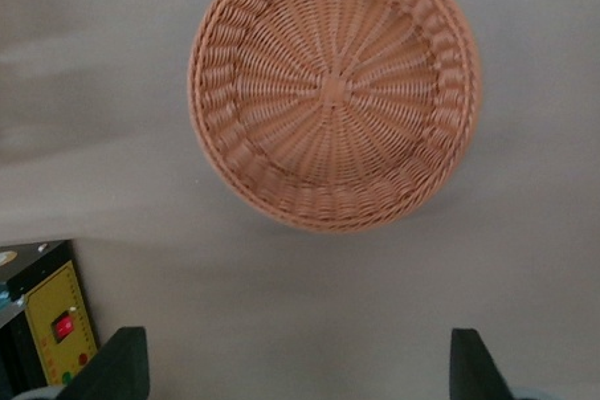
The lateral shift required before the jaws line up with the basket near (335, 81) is 0.8 centimeters to the right.
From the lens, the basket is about 55.0 centimeters away.
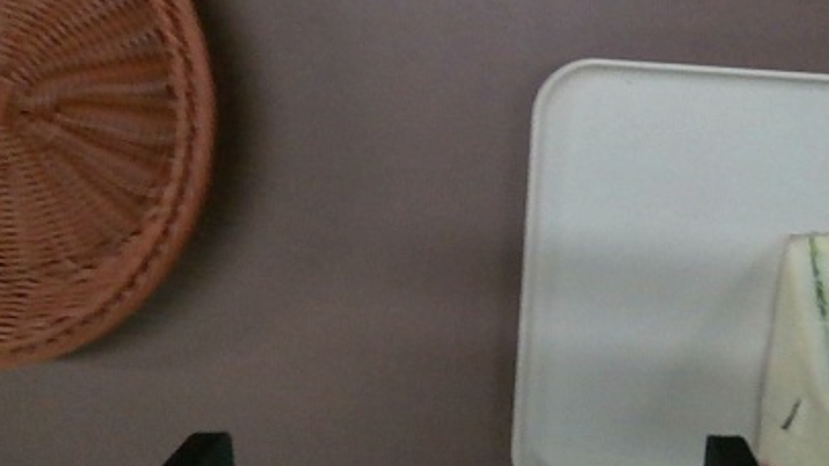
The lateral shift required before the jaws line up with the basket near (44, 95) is 26.7 centimeters to the left.
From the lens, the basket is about 45.3 centimeters away.
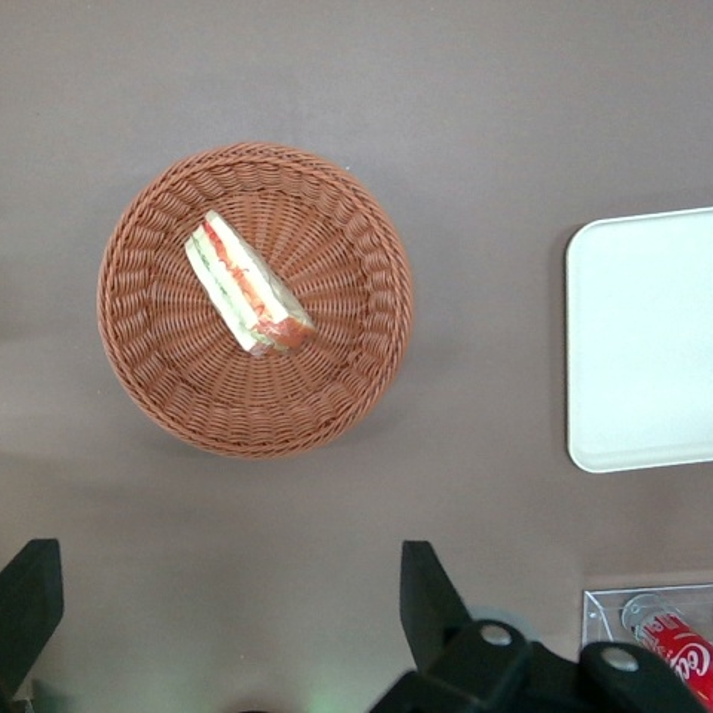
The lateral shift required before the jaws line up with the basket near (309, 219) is 4.4 centimeters to the right.
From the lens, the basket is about 55.7 centimeters away.
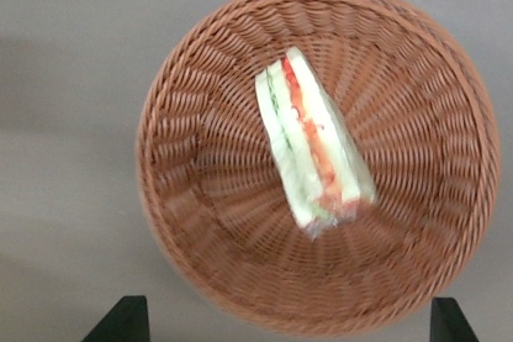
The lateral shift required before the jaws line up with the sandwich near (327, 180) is 1.2 centimeters to the right.
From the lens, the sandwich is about 31.7 centimeters away.
